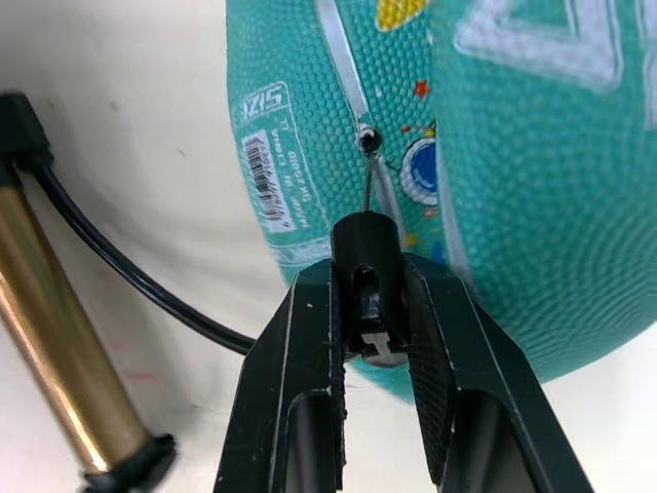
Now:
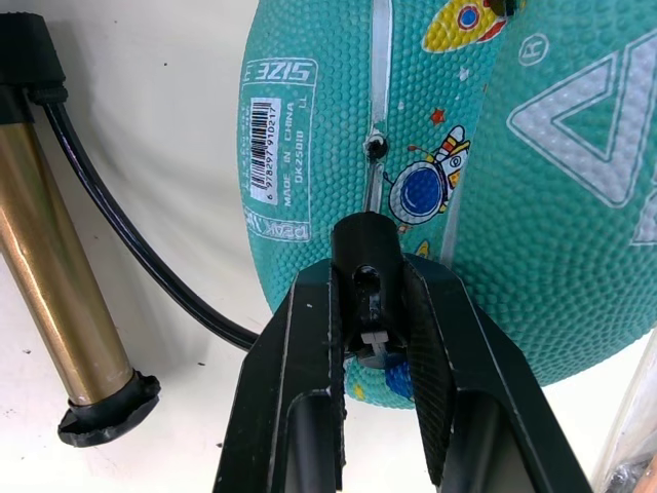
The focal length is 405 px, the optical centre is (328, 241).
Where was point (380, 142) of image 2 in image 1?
[370, 134]
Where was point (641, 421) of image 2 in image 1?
out of view
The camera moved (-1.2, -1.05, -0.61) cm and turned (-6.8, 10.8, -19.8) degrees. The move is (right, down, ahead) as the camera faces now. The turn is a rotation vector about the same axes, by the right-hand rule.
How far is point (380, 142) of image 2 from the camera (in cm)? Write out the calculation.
In image 1: (370, 134)
Lens distortion: small
Without the rotation = (370, 134) rotated by (6.8, -10.8, 19.8) degrees = (338, 91)
Parallax in y = 91 - 142 = -51 px
Pixels from centre = 91 - 241 = -150 px
Depth = (focal length × move down - pixels from centre × move ahead) / parallax = (405 × (-1.05) - (-150) × (-0.61)) / (-51) = (-425.25 - 91.5) / (-51) = -516.75 / (-51) = 10.1 cm
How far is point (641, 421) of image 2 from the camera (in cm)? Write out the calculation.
In image 1: out of view, so can't triangulate
Depth ≈ 36.1 cm
